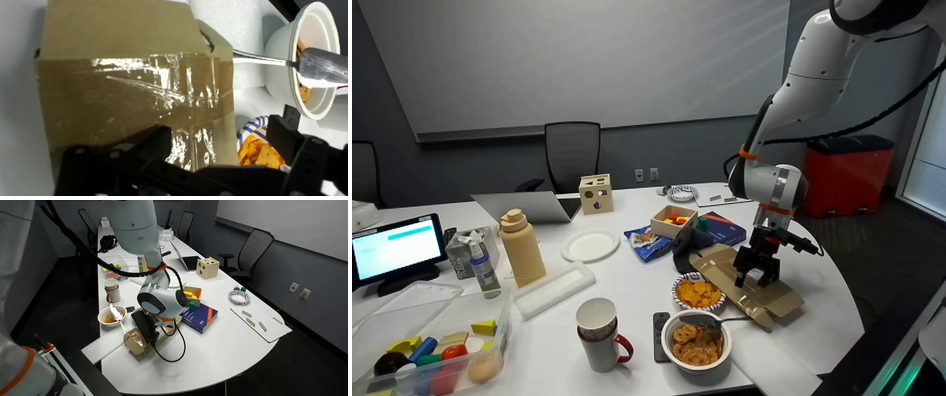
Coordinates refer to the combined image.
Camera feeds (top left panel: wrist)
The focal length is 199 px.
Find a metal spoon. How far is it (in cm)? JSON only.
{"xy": [320, 66], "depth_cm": 16.7}
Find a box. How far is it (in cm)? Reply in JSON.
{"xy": [122, 89], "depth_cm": 11.7}
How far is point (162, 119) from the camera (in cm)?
13.4
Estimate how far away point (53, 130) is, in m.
0.101
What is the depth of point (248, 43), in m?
0.244
